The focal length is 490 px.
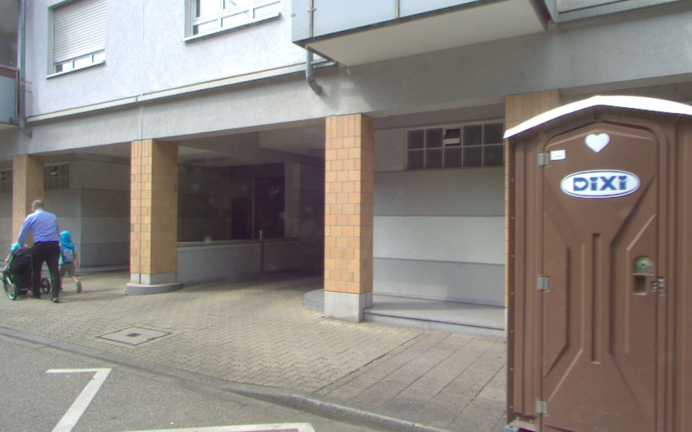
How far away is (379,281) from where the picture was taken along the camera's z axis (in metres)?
8.09

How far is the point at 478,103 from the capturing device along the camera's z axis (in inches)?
240

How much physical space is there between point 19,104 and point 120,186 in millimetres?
2998

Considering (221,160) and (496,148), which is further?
(221,160)

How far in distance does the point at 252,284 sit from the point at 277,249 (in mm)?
2287

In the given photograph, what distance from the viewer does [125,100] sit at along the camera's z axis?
9444mm

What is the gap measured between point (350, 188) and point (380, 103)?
1188 millimetres

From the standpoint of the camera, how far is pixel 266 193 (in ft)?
60.9

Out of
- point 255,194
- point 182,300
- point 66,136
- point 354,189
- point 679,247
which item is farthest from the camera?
point 255,194

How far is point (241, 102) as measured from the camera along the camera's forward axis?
8.00m

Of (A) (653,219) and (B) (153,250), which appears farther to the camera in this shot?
(B) (153,250)

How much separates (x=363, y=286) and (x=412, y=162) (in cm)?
225

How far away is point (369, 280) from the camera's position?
6.98 meters

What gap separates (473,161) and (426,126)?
933 millimetres

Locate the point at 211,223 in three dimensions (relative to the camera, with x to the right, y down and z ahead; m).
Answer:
(-4.44, 0.22, 16.34)

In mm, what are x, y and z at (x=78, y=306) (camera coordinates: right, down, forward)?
(-4402, 1431, 8210)

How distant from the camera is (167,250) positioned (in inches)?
373

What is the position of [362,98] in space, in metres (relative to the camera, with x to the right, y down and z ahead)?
(0.24, -1.58, 6.77)

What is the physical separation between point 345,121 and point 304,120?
770 millimetres

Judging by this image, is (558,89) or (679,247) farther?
(558,89)

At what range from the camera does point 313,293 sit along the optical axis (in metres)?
8.21

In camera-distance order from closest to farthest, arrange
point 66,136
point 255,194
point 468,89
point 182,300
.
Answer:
point 468,89, point 182,300, point 66,136, point 255,194

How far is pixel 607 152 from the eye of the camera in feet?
9.68
